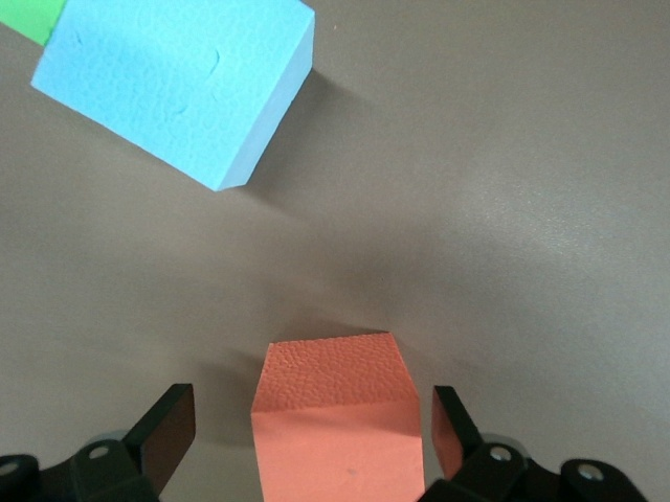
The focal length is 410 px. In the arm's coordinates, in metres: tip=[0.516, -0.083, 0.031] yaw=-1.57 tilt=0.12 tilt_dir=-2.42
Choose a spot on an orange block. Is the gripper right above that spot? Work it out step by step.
Orange block: at (335, 418)
Where the gripper would land: (312, 408)
Gap right in the image ≈ 0.008 m
Gap up in the image ≈ 0.008 m, ignoring height (the point only appears below the landing spot because of the viewpoint)
Image right, in the arm's axes = (cos(yaw), sin(yaw)) = (cos(-1.57), sin(-1.57)) = (0.001, -1.000)
Image up, in the arm's axes = (-sin(yaw), cos(yaw)) = (1.000, 0.001)
Move = gap right × image right + gap up × image up = 0.008 × (0.001, -1.000) + 0.008 × (1.000, 0.001) = (0.008, -0.008) m
Target = tip + move = (0.516, -0.083) + (0.008, -0.008) = (0.524, -0.091) m
Length of the move = √(0.008² + (-0.008)²) = 0.011 m
Lined up (within 0.02 m)? 0.011 < 0.02, so yes
